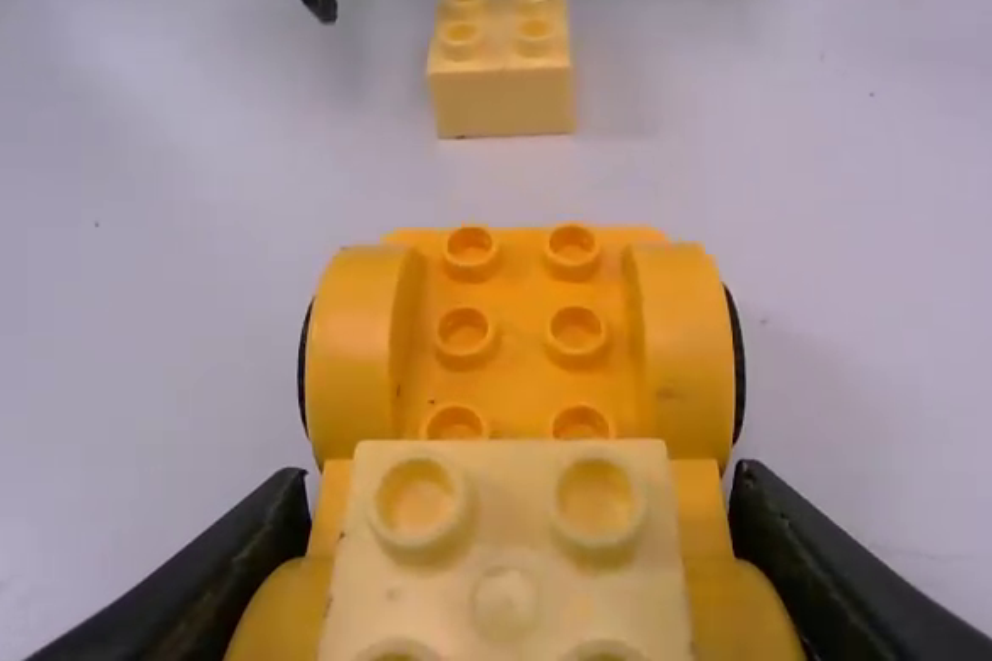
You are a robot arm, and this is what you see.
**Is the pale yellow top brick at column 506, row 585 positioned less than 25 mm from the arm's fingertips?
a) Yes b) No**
b

